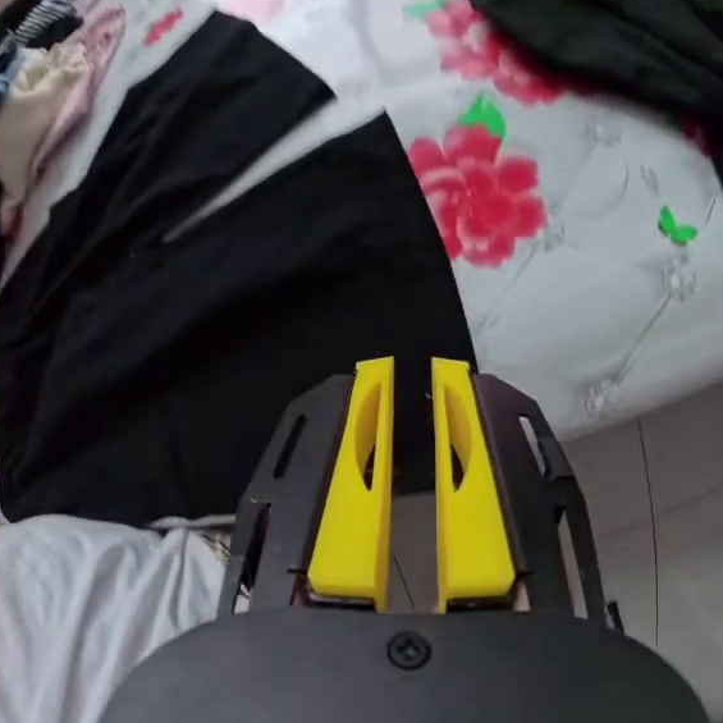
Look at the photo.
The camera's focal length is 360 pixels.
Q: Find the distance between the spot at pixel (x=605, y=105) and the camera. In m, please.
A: 0.235 m
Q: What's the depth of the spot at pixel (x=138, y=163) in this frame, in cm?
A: 37.4 cm
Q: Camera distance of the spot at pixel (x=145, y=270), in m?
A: 0.387 m
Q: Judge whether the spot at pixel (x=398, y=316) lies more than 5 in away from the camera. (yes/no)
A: Yes
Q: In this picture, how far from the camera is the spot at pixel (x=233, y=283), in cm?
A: 34.4 cm
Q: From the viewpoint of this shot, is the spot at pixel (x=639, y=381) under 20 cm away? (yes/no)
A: No
